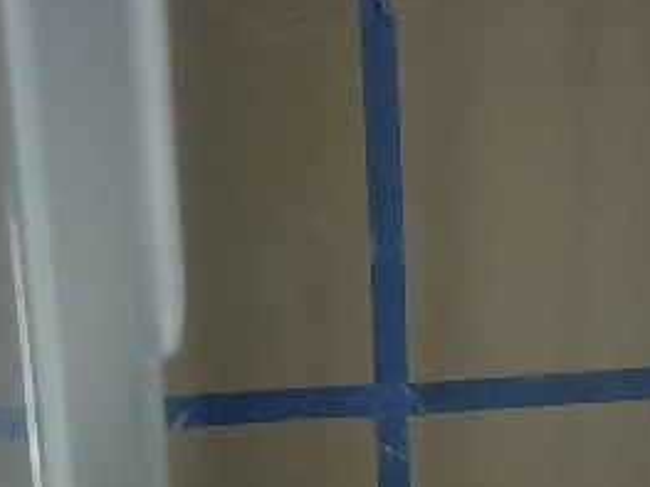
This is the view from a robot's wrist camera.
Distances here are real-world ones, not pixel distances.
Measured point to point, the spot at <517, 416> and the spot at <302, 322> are 7.1 centimetres apart.
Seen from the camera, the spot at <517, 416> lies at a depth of 34.1 centimetres.
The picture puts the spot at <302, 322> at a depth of 33.1 centimetres.
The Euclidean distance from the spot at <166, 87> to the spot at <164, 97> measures 0.3 centimetres.
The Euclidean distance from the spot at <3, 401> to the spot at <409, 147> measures 13.6 centimetres.
